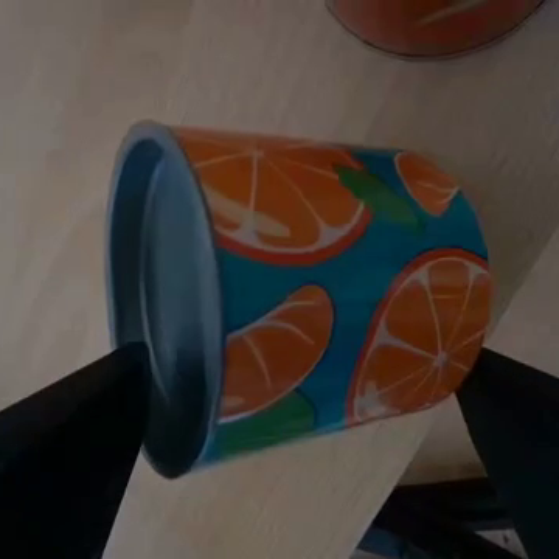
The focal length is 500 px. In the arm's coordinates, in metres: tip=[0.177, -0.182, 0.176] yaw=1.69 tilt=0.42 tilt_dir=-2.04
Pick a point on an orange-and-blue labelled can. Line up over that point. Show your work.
Orange-and-blue labelled can: pixel (309, 295)
Going straight down, the gripper lands at: (313, 371)
Offset right in the image ≈ 0.008 m
Offset up in the image ≈ 0.021 m
Image right, in the arm's axes = (cos(yaw), sin(yaw)) = (cos(1.69), sin(1.69)) = (-0.119, 0.993)
Image up, in the arm's axes = (-sin(yaw), cos(yaw)) = (-0.993, -0.119)
Move = offset right × image right + offset up × image up = 0.008 × (-0.119, 0.993) + 0.021 × (-0.993, -0.119) = (-0.022, 0.005) m
Goal = tip + move = (0.177, -0.182) + (-0.022, 0.005) = (0.155, -0.177) m
Length of the move = √((-0.022)² + 0.005²) = 0.023 m
Already lined up (within 0.02 m)? 0.023 ≥ 0.02, so no
